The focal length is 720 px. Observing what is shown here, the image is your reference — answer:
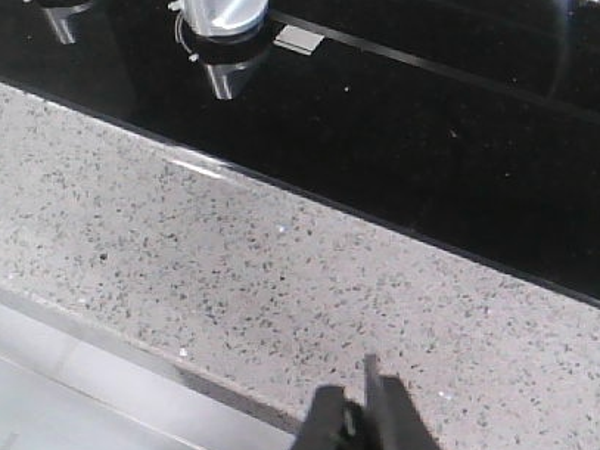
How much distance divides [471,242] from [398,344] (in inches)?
2.06

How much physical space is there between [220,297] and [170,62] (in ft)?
0.40

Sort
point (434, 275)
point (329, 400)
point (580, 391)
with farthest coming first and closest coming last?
point (434, 275) > point (580, 391) > point (329, 400)

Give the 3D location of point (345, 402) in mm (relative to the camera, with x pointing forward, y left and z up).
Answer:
(103, -7, -25)

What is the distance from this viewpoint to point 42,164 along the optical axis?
329 millimetres

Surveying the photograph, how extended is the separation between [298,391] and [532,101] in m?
0.17

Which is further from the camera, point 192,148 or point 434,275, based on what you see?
point 192,148

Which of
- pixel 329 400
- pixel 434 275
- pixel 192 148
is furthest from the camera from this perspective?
pixel 192 148

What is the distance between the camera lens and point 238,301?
292mm

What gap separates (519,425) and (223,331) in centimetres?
11.8

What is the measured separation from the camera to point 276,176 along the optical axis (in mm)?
315

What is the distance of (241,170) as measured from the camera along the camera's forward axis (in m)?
0.32

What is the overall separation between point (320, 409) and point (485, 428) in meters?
0.18

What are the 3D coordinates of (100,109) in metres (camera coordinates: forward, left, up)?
(0.340, 0.090, 0.052)

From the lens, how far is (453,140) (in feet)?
1.04

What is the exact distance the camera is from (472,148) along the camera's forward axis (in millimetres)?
314

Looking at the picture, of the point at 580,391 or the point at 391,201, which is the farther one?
the point at 391,201

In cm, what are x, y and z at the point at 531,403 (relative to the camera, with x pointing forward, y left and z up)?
(26.4, -8.6, -6.6)

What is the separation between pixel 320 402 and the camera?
102mm

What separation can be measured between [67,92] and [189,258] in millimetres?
106

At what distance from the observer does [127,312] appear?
294mm

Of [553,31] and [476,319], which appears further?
[553,31]

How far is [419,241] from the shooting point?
30.0cm
